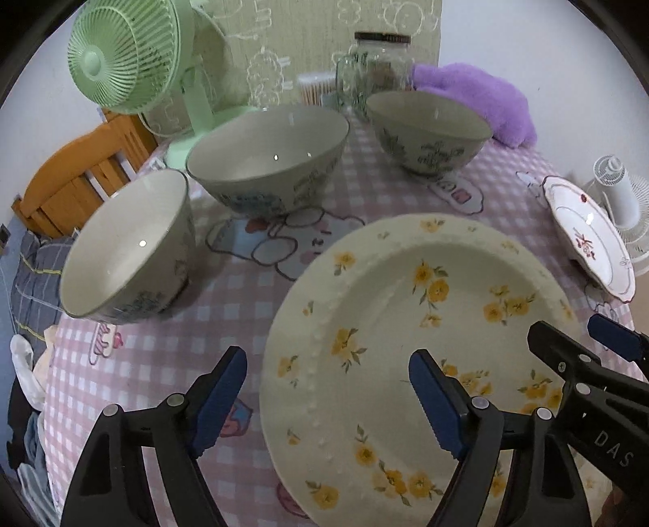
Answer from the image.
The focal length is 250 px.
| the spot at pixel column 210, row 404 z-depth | 2.9 inches |
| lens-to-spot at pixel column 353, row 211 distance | 8.0 inches |
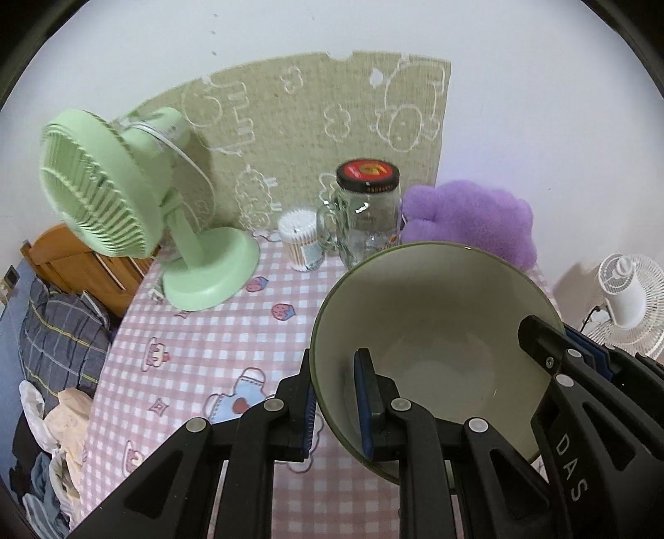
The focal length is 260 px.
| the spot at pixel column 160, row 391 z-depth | 9.8 inches |
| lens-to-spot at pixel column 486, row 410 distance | 4.6 inches |
